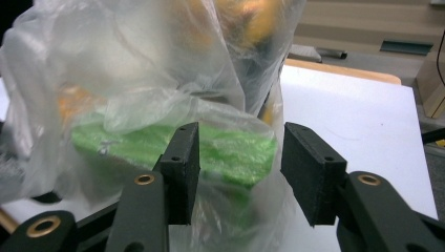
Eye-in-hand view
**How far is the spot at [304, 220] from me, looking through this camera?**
22.4 cm.

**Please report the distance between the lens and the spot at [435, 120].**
132.2 cm.

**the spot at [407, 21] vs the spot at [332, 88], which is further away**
The spot at [407, 21].

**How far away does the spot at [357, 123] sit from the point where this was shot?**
34.1 cm.

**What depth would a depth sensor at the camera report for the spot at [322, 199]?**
7.3 cm.

